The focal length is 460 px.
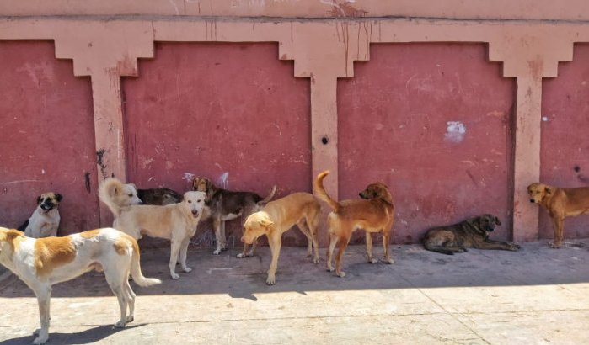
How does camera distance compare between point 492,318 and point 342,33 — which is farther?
point 342,33

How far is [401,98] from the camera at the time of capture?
726cm

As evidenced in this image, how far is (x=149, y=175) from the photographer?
23.1 feet

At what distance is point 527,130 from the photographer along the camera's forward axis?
23.9 feet

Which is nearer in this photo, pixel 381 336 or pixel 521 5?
pixel 381 336

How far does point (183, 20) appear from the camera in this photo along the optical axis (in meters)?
6.82

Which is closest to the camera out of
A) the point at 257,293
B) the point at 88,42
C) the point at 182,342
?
the point at 182,342

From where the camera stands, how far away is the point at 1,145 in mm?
6797

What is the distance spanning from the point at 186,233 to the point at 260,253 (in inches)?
54.6

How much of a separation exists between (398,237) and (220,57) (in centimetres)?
396

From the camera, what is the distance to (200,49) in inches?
274

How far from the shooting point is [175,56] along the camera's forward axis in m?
6.93

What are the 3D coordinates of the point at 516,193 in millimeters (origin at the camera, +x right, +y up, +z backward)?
(3546, -329, -7332)

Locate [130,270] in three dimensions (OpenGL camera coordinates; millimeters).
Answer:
(-1564, -935, -4379)

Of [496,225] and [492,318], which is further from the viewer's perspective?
[496,225]

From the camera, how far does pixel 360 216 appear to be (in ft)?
19.6

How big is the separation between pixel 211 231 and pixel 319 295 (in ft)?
8.86

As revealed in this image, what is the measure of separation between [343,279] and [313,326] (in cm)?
146

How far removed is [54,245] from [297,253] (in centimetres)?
358

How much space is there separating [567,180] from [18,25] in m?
8.77

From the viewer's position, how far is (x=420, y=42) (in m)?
7.14

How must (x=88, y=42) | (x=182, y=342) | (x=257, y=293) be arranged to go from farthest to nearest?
1. (x=88, y=42)
2. (x=257, y=293)
3. (x=182, y=342)

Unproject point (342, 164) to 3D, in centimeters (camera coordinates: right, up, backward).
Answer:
(76, 13, -723)
